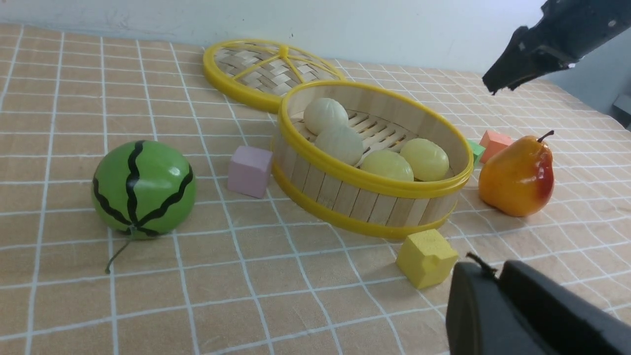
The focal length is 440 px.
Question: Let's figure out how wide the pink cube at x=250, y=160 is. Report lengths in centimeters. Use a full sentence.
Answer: Edge to edge, the pink cube at x=250, y=160 spans 3.9 cm.

